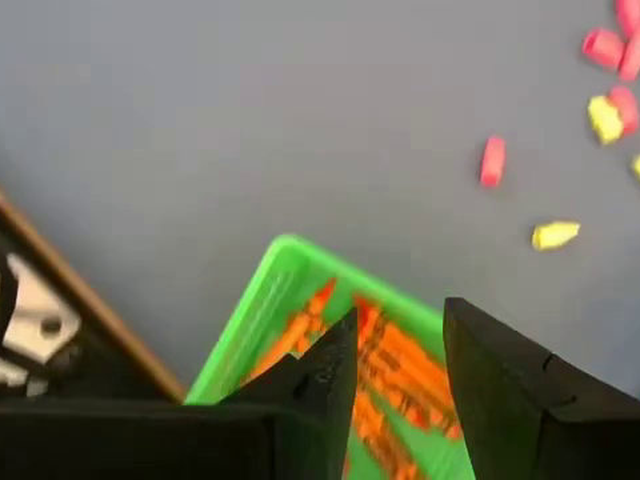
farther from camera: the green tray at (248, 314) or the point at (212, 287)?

Looks like the point at (212, 287).

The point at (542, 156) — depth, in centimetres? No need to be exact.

Maybe 25 centimetres.

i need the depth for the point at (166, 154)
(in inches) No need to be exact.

I'd estimate 10 inches.

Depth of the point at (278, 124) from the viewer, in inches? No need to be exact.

Close to 10 inches.

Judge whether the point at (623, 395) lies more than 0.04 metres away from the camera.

Yes

